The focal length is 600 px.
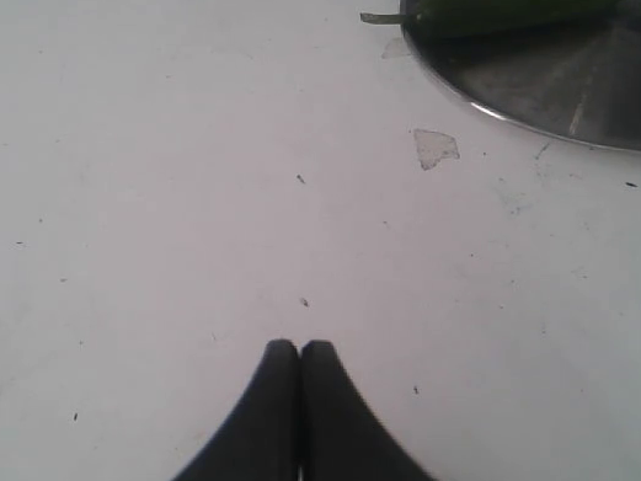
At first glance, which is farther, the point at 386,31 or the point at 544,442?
the point at 386,31

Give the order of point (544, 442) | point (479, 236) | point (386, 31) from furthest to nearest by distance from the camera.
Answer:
point (386, 31) → point (479, 236) → point (544, 442)

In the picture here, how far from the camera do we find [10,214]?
0.295 metres

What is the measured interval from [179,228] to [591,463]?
18.8 cm

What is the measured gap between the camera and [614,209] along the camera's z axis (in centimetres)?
27.1

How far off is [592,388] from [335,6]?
0.296m

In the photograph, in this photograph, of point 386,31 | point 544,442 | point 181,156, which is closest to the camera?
point 544,442

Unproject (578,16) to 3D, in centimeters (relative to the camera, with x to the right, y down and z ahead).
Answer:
(15.2, -13.2, 36.4)

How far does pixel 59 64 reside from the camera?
1.269ft

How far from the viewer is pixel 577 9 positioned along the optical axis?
1.183 feet

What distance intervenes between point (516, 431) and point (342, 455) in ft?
0.492

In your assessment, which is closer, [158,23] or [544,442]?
[544,442]

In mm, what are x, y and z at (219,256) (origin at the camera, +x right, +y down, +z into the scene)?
(-45, 7, 268)

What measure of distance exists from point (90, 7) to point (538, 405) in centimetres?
40.0

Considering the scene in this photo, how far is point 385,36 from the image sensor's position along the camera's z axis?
380mm

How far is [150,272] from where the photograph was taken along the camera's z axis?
265 mm

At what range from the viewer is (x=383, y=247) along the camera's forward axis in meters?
0.266

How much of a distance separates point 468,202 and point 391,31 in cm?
15.6

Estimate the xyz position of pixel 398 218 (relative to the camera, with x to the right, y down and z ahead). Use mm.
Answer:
(35, -10, 277)

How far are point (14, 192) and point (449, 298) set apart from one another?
223 millimetres

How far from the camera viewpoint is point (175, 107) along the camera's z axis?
345 mm

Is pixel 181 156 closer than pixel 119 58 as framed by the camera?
Yes

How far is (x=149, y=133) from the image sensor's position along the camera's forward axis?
13.04 inches
